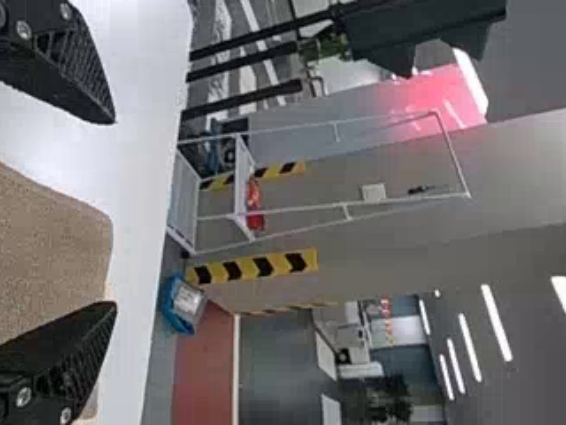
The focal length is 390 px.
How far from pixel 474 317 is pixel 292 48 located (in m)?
6.369

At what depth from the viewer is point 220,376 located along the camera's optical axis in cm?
257.6

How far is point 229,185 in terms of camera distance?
251.3 centimetres

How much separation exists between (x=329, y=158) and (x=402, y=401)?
489.62 inches

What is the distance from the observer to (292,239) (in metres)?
2.188

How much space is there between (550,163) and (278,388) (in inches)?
123.24

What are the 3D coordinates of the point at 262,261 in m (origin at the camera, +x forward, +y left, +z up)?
(2.194, 0.120, -0.277)

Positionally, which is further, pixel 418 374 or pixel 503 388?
pixel 418 374

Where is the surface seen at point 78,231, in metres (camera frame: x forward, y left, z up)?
(0.317, 0.174, -0.016)

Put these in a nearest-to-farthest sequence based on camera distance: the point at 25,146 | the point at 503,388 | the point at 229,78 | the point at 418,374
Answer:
the point at 25,146 → the point at 229,78 → the point at 503,388 → the point at 418,374

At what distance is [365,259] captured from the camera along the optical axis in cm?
210.0

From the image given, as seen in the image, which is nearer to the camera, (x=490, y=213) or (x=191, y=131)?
(x=490, y=213)

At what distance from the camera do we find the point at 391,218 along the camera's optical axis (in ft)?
6.868

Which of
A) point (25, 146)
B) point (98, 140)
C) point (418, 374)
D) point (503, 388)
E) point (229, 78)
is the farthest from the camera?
point (418, 374)

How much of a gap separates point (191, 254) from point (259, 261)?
1.362 ft

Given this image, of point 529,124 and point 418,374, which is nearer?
point 529,124

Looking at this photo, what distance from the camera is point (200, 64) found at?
126.38 inches

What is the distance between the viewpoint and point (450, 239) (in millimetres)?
1963

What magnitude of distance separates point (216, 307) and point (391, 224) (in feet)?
4.530

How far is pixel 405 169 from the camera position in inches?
87.64

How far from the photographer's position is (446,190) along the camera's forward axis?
81.17 inches

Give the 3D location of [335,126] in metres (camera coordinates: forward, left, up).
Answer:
(2.246, -0.298, 0.498)

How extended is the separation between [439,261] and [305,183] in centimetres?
88.1
